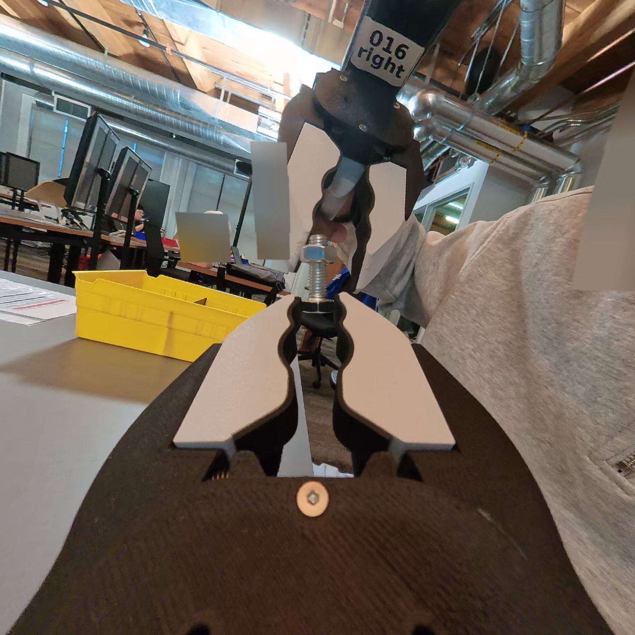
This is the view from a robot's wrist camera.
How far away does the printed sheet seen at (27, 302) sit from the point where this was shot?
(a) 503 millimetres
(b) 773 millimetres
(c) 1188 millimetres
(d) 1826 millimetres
(a) 503 millimetres
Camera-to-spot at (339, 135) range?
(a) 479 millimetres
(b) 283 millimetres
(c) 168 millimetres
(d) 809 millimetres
(c) 168 millimetres
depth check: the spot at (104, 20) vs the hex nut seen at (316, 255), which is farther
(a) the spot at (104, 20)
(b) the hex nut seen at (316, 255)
(a) the spot at (104, 20)
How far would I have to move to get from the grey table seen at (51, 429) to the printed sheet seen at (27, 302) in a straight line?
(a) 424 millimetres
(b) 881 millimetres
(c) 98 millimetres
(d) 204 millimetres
(a) 424 millimetres
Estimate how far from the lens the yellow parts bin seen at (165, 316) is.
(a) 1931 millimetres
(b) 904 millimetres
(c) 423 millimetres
(c) 423 millimetres
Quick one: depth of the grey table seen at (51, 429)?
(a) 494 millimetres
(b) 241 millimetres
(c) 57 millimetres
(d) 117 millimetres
(b) 241 millimetres
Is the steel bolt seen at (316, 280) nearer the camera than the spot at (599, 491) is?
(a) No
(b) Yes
(b) Yes
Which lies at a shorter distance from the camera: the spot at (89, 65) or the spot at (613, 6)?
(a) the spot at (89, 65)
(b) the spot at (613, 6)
(b) the spot at (613, 6)
